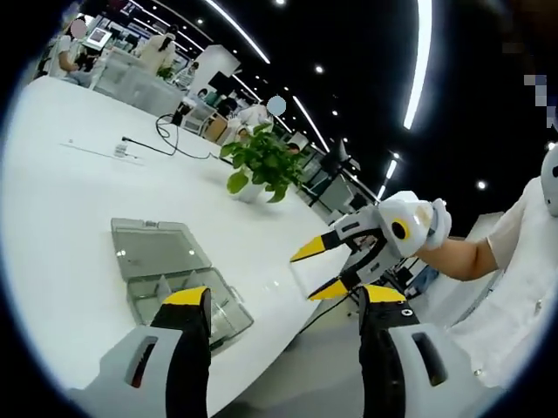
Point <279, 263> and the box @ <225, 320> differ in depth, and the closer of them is the box @ <225, 320>.
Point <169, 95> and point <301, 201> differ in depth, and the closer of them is point <169, 95>.
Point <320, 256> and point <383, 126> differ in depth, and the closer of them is point <320, 256>.
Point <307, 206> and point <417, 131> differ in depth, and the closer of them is point <307, 206>.
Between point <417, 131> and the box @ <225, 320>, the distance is three hundred ninety-two centimetres.
